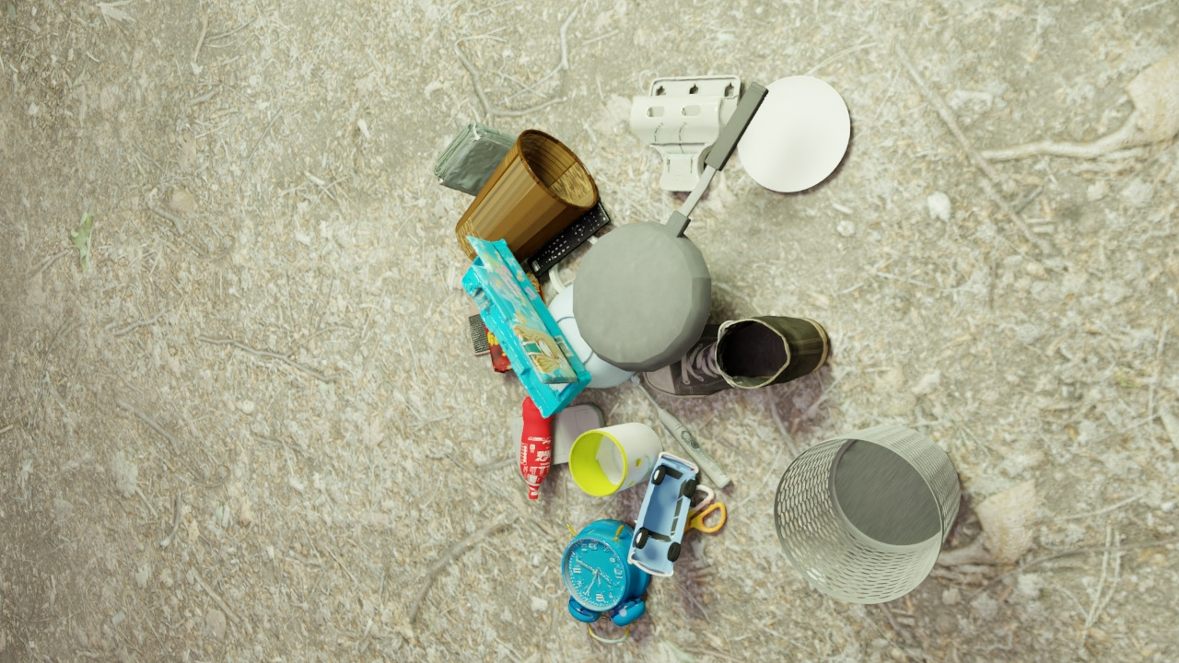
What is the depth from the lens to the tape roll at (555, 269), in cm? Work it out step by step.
Opposite edges: (592, 235), (556, 292)
Physical span parallel to the image plane ≈ 9.2 cm
Span in the image = √((592 − 556)² + (292 − 235)²) = 67 px
Focal length ≈ 850 px
Depth = focal length × physical span / span in the image = 850 × 9.2 / 67 = 116.7 cm
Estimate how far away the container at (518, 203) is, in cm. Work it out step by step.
Opposite edges: (557, 139), (471, 259)
Physical span parallel to the image plane ≈ 19.9 cm
Span in the image = √((557 − 471)² + (259 − 139)²) = 148 px
Depth = focal length × physical span / span in the image = 850 × 19.9 / 148 = 114.3 cm
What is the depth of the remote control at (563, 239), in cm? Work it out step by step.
Opposite edges: (529, 272), (606, 210)
Physical span parallel to the image plane ≈ 13.4 cm
Span in the image = √((606 − 529)² + (272 − 210)²) = 99 px
Depth = focal length × physical span / span in the image = 850 × 13.4 / 99 = 115.1 cm
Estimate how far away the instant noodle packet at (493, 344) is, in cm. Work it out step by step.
Opposite edges: (532, 275), (493, 369)
Physical span parallel to the image plane ≈ 14.5 cm
Span in the image = √((532 − 493)² + (369 − 275)²) = 102 px
Depth = focal length × physical span / span in the image = 850 × 14.5 / 102 = 120.8 cm
